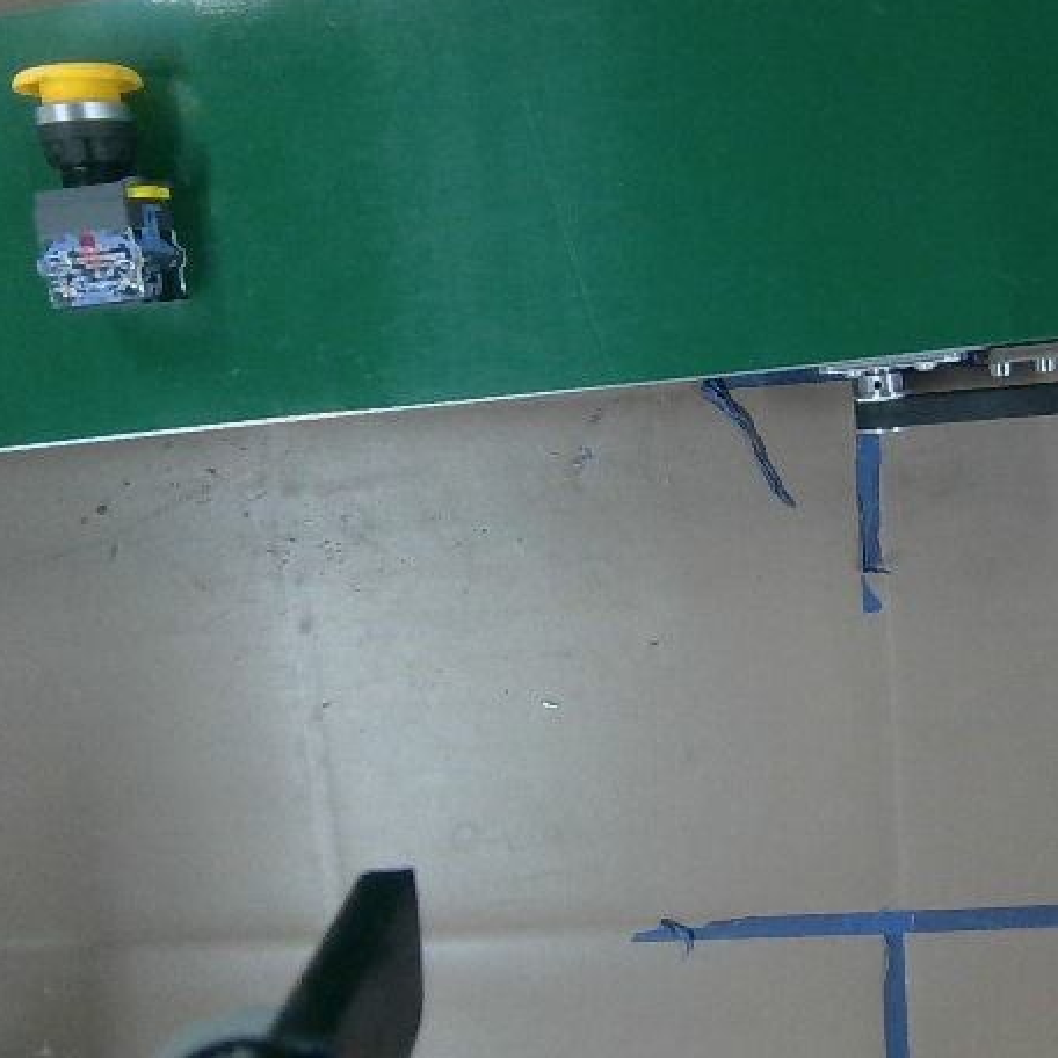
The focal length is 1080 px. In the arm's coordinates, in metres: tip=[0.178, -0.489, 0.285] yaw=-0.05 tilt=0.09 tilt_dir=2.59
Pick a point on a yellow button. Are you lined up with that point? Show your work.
Yellow button: pixel (89, 177)
Going straight down, the gripper lands at: (745, 589)
Error right in the picture ≈ -0.221 m
Error up in the picture ≈ 0.158 m
Picture right, in the arm's axes = (cos(yaw), sin(yaw)) = (cos(-0.05), sin(-0.05)) = (0.999, -0.050)
Picture up, in the arm's axes = (-sin(yaw), cos(yaw)) = (0.050, 0.999)
Move = error right * picture right + error up * picture up = -0.221 * (0.999, -0.050) + 0.158 * (0.050, 0.999) = (-0.213, 0.169) m
Target = tip + move = (0.178, -0.489) + (-0.213, 0.169) = (-0.035, -0.320) m
Distance to move = sqrt((-0.213)^2 + 0.169^2) = 0.272 m
Lined up (within 0.02 m)? 0.272 >= 0.02, so no
